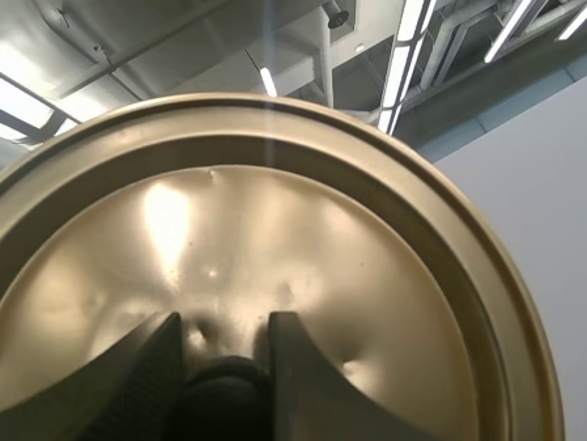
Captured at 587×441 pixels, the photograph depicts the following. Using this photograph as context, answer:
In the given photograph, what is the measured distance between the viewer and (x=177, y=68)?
1951 mm

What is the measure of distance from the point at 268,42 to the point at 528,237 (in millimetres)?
1978

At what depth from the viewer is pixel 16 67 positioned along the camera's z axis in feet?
5.31

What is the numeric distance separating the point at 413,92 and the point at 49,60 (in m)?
2.55

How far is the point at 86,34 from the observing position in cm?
160.2

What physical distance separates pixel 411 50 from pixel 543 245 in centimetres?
202.4

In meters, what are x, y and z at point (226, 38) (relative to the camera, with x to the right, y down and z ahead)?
(-0.256, -0.698, 1.917)

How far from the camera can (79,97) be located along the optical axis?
71.61 inches

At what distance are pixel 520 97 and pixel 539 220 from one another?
356.5cm

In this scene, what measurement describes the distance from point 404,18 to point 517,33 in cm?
126.9

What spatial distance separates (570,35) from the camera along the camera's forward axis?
349.6 cm

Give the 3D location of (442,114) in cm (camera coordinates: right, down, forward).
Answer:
(107.9, -77.0, 368.7)

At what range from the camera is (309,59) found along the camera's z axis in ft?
8.67

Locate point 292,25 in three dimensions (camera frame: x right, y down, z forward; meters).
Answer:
(-0.006, -0.876, 2.252)

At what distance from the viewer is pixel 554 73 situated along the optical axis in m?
3.52

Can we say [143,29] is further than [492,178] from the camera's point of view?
Yes

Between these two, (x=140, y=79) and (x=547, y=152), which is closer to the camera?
(x=547, y=152)

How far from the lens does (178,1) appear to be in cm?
164.6

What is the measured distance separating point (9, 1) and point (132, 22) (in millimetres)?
368

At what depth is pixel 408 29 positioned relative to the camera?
2079mm
